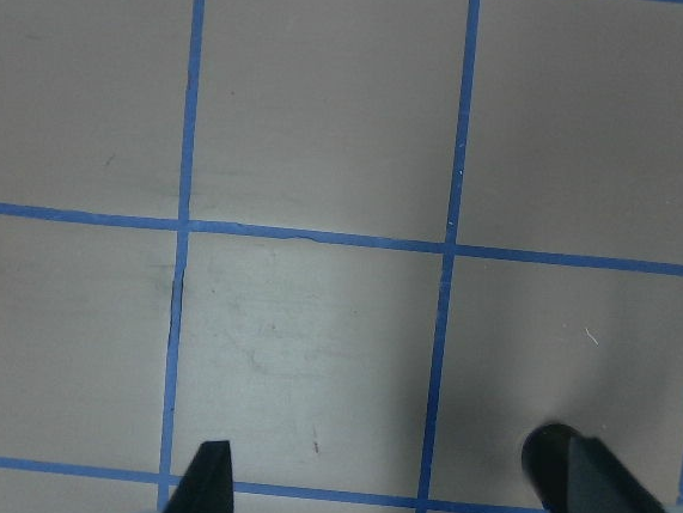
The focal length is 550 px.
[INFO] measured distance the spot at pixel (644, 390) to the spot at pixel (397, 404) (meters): 0.23
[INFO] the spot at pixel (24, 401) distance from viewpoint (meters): 0.52
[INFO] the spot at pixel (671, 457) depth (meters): 0.50
